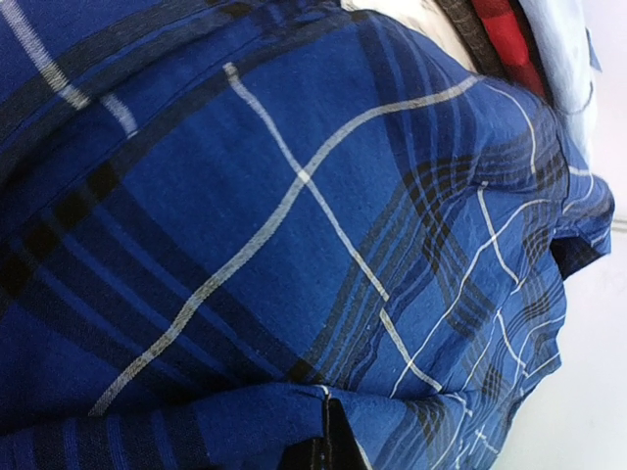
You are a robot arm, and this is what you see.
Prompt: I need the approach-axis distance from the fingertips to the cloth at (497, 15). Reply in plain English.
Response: The approach-axis offset between the TCP and the cloth at (497, 15) is 12.7 centimeters.

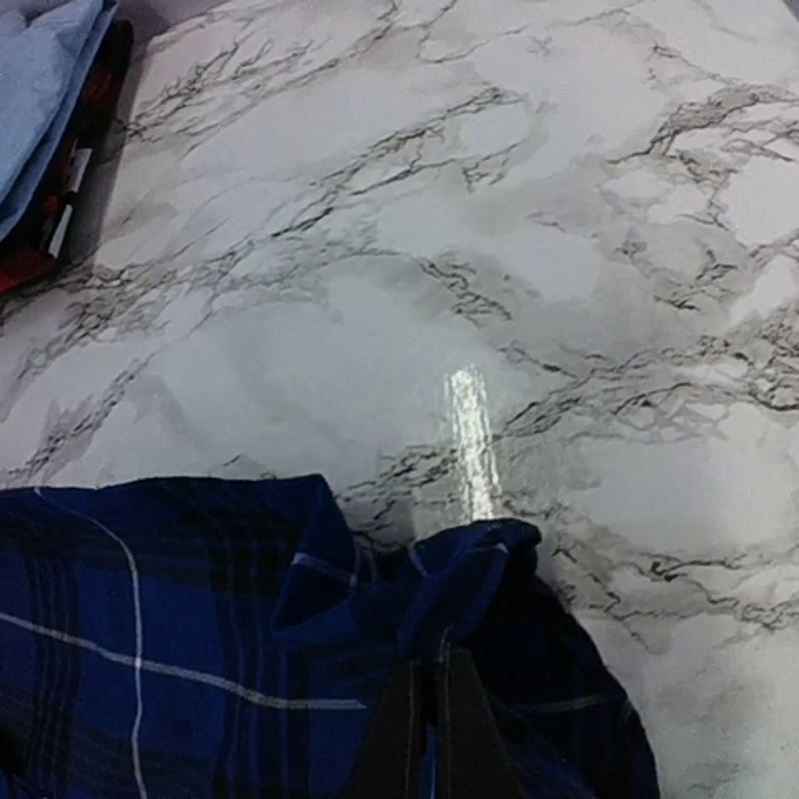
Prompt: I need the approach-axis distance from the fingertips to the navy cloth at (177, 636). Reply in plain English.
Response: The approach-axis offset between the TCP and the navy cloth at (177, 636) is 7.0 centimeters.

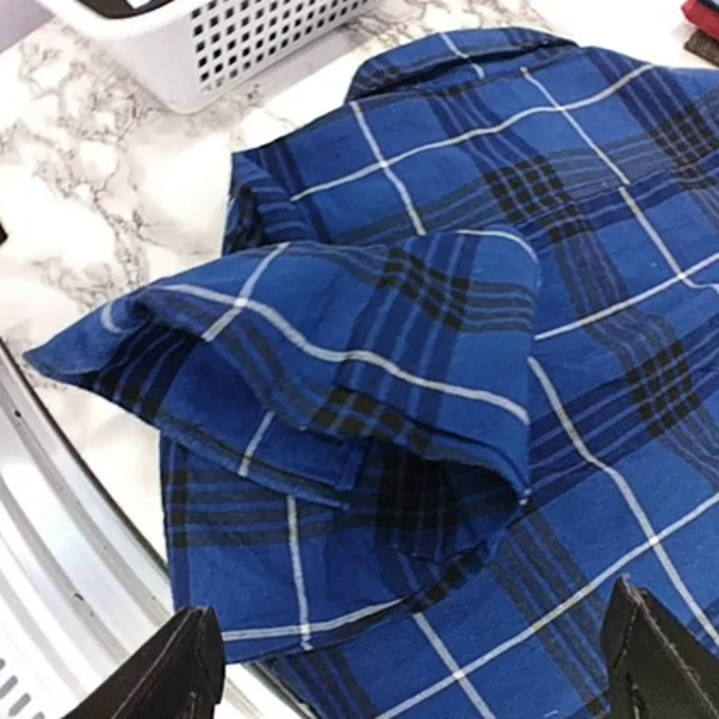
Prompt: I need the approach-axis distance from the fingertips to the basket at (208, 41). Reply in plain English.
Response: The approach-axis offset between the TCP and the basket at (208, 41) is 27.0 centimeters.

